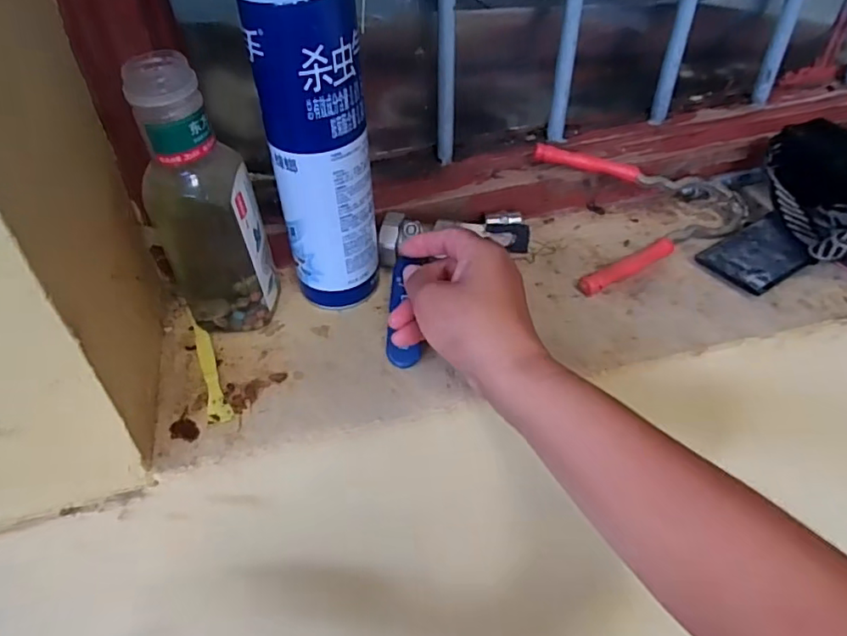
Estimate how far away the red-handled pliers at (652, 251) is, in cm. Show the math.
Opposite edges: (535, 146), (748, 217)
Physical span across the view ~ 18.6 cm
Apparent span = sqrt((748 - 535)**2 + (217 - 146)**2) = 225 px
Focal length ~ 560 px
Distance from the camera = focal length * physical span / apparent span = 560 * 18.6 / 225 = 46.3 cm
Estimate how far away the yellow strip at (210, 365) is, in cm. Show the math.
Opposite edges: (194, 319), (212, 423)
Physical span across the view ~ 7.5 cm
Apparent span = sqrt((212 - 194)**2 + (423 - 319)**2) = 106 px
Distance from the camera = focal length * physical span / apparent span = 560 * 7.5 / 106 = 39.6 cm
